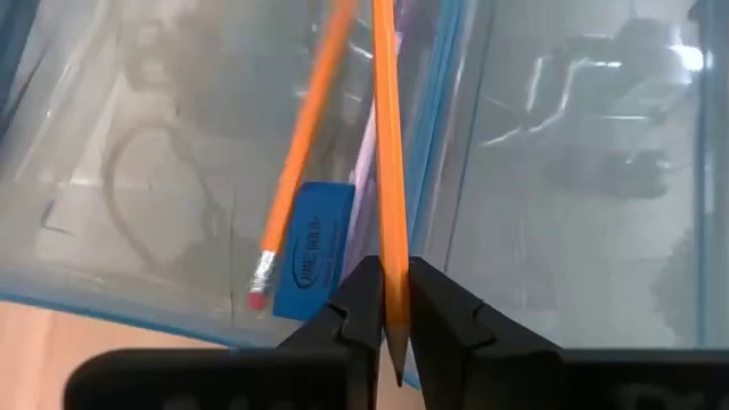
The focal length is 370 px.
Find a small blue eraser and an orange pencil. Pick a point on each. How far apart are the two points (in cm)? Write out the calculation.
Small blue eraser: pixel (314, 245), depth ≈ 13.3 cm
Orange pencil: pixel (277, 218), depth ≈ 13.8 cm
Offset across the image ≈ 1.8 cm
Depth offset = 13.8 − 13.3 = 0.5 cm
Distance = √(offset across the image² + depth offset²) = √(1.8² + 0.5²) = 1.9 cm
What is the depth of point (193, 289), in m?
0.142
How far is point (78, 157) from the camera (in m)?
0.162
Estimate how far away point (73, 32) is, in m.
0.183
